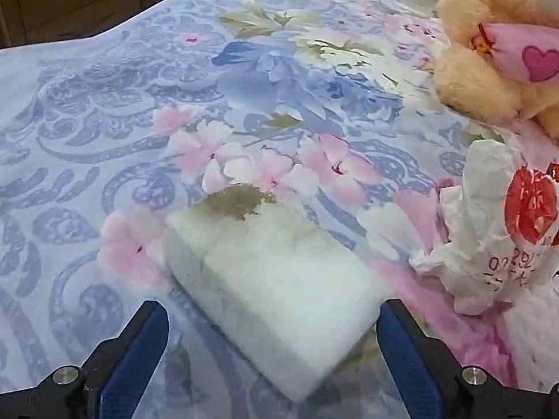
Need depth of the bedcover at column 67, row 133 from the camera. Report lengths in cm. 19.0 cm
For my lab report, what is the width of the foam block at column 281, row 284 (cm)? 5.1 cm
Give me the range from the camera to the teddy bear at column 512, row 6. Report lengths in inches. 7.1 in
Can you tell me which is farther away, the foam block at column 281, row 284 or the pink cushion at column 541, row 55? The pink cushion
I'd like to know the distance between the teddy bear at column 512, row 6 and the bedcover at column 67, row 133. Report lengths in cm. 31.7 cm
